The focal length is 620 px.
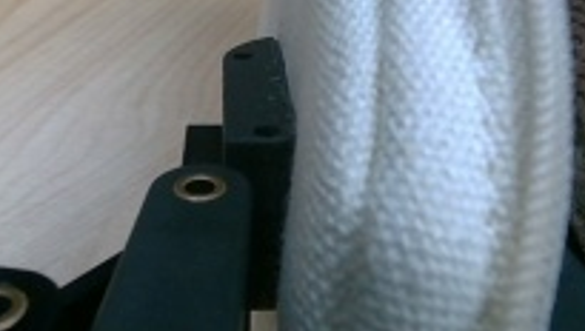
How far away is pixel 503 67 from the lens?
0.230ft

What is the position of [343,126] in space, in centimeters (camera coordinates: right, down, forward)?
(0.6, -0.5, 7.4)

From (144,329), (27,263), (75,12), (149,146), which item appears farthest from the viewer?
(75,12)

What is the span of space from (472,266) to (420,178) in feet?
0.034

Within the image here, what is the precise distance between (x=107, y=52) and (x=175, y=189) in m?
0.170

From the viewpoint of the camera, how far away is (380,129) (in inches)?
2.82

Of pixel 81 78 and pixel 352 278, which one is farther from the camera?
pixel 81 78

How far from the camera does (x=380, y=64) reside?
7.4cm

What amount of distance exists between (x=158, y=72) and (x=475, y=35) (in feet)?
0.590

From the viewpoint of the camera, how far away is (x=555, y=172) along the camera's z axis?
67mm

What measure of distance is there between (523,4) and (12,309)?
0.065m

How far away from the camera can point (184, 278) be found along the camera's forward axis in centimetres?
6.5

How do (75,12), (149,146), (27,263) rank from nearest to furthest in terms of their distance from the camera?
(27,263) < (149,146) < (75,12)

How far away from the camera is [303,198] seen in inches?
2.99

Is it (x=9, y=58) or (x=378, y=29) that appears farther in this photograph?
(x=9, y=58)

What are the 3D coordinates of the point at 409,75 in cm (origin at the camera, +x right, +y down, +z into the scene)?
(1.3, -1.0, 7.2)

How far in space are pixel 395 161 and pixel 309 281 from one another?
0.057 feet

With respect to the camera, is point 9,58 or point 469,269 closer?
point 469,269

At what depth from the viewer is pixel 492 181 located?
67mm

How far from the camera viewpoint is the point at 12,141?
19.9 cm

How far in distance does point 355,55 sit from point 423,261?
26mm

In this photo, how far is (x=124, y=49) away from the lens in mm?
236

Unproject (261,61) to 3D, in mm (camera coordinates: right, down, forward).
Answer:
(-6, -18, 105)
